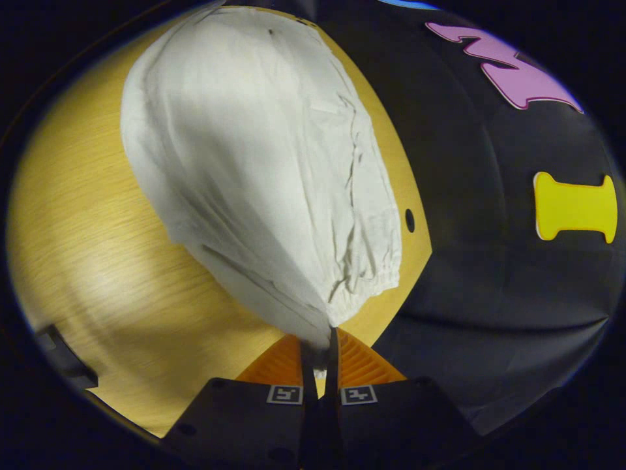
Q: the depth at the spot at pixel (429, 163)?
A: About 44.1 cm
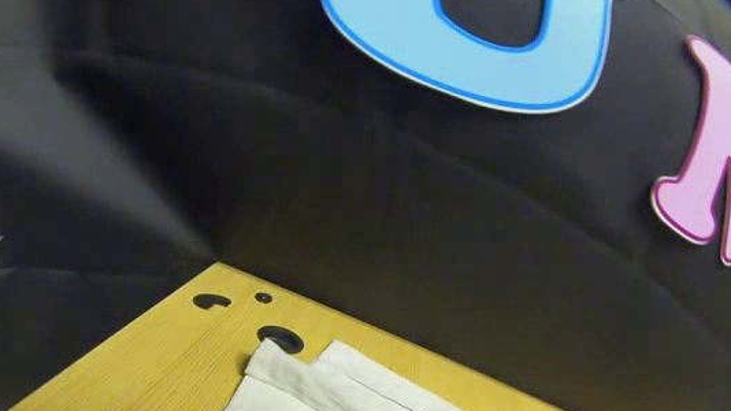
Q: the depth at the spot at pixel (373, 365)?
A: About 46.4 cm
